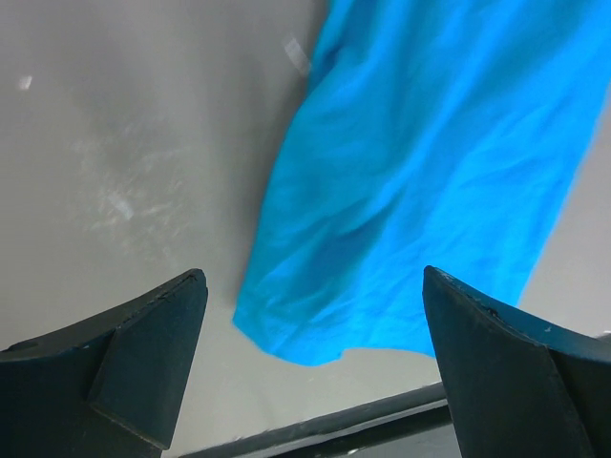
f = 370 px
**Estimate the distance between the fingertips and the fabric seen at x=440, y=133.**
3.4 inches

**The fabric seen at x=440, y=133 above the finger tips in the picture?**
yes

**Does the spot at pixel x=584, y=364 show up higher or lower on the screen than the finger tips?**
lower

